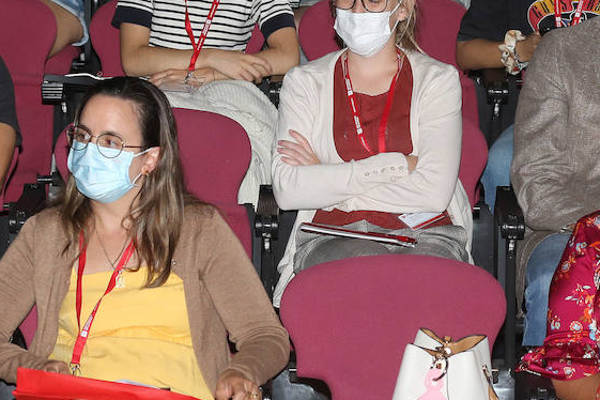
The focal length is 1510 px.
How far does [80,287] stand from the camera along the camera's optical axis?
3475mm

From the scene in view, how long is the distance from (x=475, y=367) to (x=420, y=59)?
124 centimetres

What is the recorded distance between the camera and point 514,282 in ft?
12.9

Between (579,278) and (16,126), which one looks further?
(16,126)

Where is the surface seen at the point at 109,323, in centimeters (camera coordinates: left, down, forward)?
(44, 28, 346)

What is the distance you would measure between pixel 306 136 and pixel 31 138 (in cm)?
104

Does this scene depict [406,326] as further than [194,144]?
No

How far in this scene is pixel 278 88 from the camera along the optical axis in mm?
4646

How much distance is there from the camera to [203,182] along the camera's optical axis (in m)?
4.19

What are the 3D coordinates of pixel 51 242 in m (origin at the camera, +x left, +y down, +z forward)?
(0.58, 0.10, 3.52)

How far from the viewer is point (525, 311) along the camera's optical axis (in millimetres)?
3937

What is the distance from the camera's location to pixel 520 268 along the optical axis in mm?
4018

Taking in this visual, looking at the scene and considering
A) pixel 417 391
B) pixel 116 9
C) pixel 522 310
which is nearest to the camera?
pixel 417 391

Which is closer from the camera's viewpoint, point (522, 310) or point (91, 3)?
point (522, 310)

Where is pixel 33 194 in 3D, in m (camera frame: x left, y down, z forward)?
(0.72, -0.02, 4.04)

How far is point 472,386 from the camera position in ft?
10.5

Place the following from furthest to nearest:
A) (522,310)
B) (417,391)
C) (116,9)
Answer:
(116,9) → (522,310) → (417,391)

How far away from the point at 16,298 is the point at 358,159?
1064mm

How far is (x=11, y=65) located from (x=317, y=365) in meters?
1.75

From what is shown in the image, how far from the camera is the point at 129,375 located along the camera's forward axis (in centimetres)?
340

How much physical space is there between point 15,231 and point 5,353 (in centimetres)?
65

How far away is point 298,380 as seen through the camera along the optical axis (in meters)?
3.56

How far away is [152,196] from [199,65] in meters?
1.17
